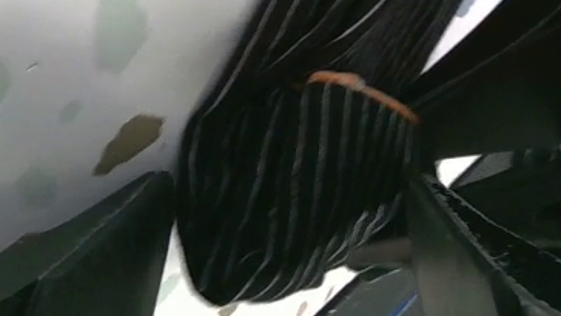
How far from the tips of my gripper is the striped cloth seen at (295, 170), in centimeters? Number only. 1.1
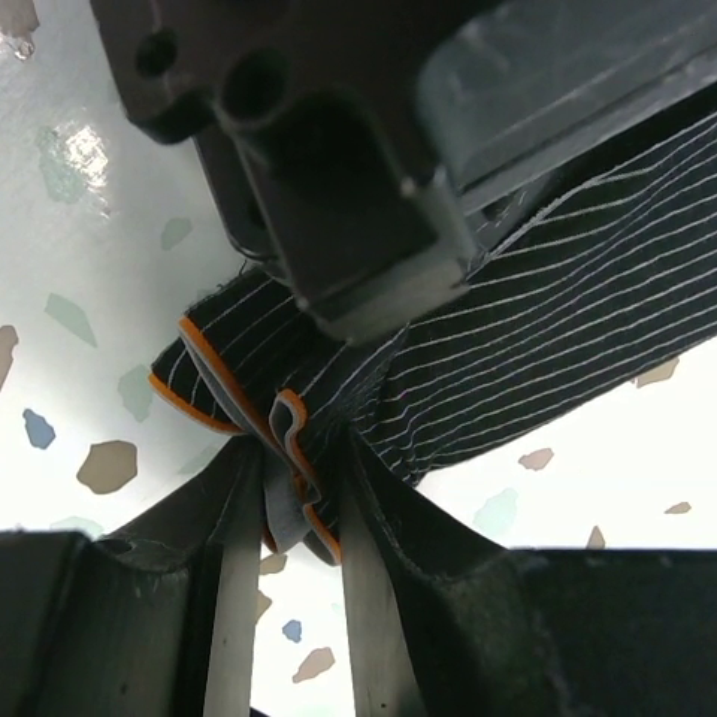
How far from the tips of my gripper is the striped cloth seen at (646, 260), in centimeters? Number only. 9.7
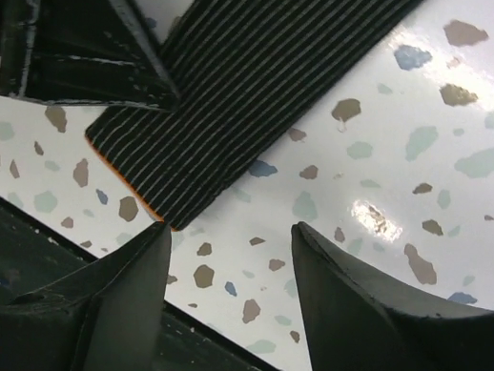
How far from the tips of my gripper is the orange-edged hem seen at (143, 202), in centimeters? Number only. 8.3
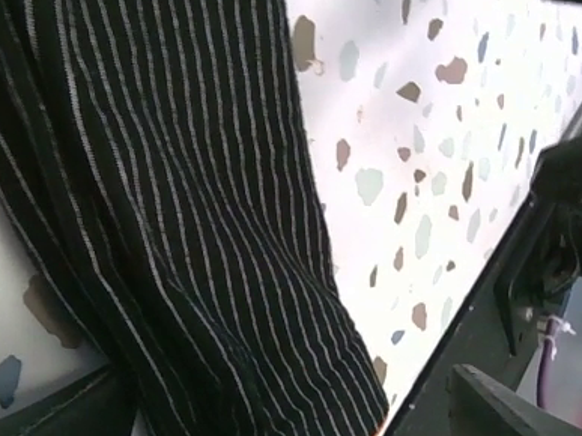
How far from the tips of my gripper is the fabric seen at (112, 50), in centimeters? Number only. 8.5
